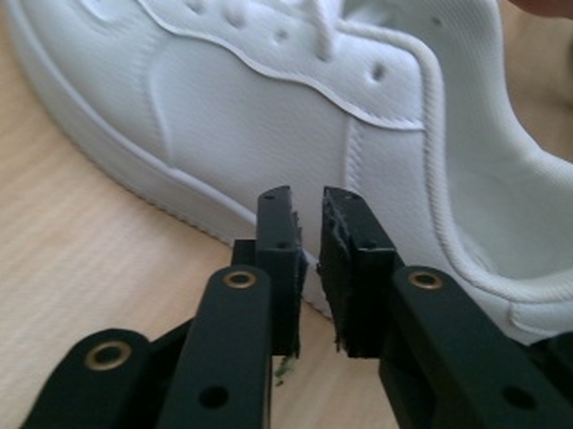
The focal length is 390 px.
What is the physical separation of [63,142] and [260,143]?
97 millimetres

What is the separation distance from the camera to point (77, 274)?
144 mm

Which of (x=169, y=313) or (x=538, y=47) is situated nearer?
(x=169, y=313)

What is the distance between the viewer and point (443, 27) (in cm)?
13.1

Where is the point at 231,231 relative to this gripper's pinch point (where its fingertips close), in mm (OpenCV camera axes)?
(-27, 5, 44)

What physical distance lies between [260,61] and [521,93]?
0.916 feet

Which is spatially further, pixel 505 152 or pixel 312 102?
pixel 505 152

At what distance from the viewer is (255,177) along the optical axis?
131 millimetres

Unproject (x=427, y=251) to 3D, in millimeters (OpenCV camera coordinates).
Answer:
(41, 11, 115)

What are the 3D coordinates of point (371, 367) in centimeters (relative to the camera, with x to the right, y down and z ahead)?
(3.7, 6.7, 17.1)

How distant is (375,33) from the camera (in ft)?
0.341

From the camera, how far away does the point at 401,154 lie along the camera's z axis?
0.349 ft

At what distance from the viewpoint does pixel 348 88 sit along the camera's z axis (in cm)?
10.6

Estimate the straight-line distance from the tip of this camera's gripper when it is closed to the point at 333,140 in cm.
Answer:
2.5

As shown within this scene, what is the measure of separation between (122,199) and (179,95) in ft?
0.190

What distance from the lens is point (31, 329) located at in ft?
0.430

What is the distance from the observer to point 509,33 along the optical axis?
349mm

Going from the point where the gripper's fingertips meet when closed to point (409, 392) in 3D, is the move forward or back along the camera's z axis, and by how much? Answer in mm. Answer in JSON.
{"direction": "back", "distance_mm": 40}

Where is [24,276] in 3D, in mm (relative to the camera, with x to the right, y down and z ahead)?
(-96, 23, 137)

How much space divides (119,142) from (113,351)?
10.5 cm

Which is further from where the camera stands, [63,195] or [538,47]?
[538,47]

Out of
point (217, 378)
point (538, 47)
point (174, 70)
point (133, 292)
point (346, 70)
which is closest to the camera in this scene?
point (217, 378)

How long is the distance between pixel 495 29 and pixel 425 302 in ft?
0.353

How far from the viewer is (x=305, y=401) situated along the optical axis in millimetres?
155

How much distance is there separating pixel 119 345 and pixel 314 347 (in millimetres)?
118

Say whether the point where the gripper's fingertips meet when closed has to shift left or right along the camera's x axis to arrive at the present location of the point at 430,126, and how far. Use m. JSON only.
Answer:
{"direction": "right", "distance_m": 0.033}

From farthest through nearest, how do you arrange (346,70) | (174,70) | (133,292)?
1. (133,292)
2. (174,70)
3. (346,70)
